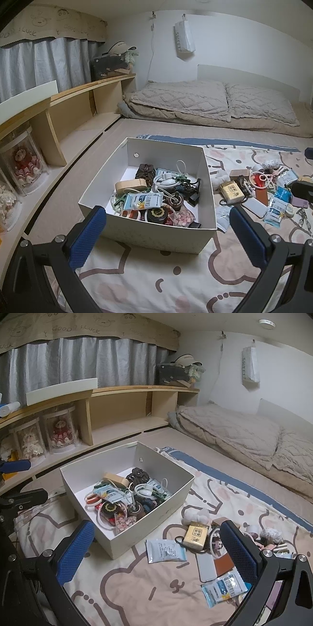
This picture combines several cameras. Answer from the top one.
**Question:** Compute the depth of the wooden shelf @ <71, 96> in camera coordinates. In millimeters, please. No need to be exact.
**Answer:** 518 millimeters

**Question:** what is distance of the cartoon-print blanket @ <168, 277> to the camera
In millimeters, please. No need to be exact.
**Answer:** 222 millimeters

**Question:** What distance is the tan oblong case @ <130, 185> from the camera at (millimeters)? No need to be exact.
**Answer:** 397 millimeters

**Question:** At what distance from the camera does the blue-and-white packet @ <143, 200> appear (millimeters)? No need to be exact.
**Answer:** 347 millimeters

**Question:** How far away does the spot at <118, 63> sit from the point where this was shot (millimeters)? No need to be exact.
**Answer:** 989 millimeters

